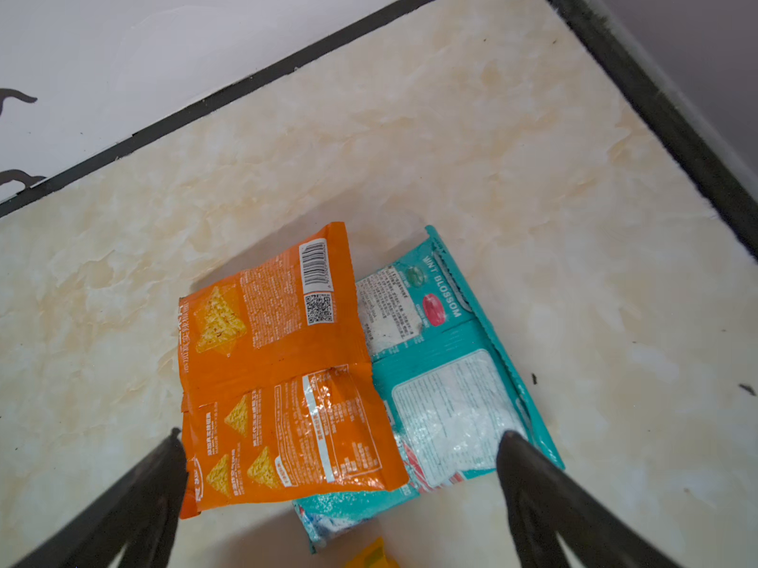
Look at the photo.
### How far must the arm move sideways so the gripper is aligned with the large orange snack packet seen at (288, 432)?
The lateral move that lines the hand up with the large orange snack packet seen at (288, 432) is 1.0 inches left.

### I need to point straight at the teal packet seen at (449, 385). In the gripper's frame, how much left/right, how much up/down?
To center the teal packet seen at (449, 385) on the tool axis, the gripper moves 2.5 inches right and 1.8 inches down.

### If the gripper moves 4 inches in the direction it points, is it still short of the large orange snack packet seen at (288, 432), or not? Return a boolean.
False

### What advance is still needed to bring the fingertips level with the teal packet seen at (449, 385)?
The forward offset of the teal packet seen at (449, 385) from the gripper's fingertips along the gripper's axis is 2.7 inches.

